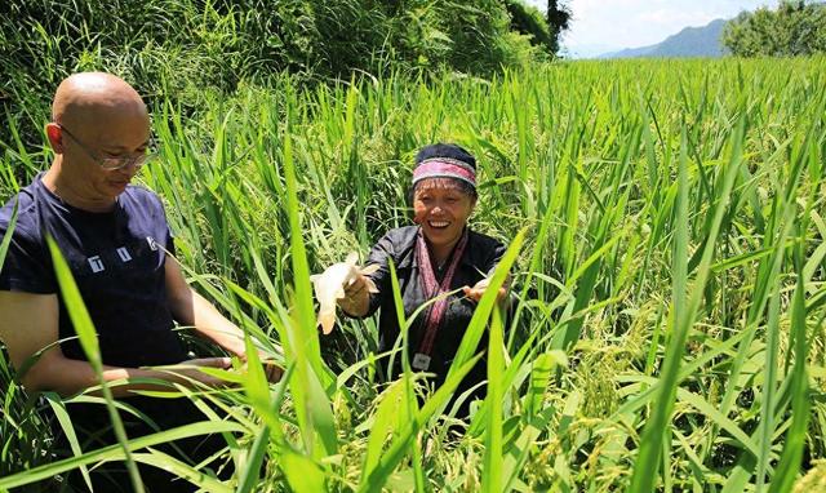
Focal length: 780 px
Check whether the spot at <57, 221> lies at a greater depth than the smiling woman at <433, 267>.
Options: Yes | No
No
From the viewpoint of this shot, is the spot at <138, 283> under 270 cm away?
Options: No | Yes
Yes
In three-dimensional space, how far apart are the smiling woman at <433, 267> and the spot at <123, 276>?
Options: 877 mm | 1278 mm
877 mm
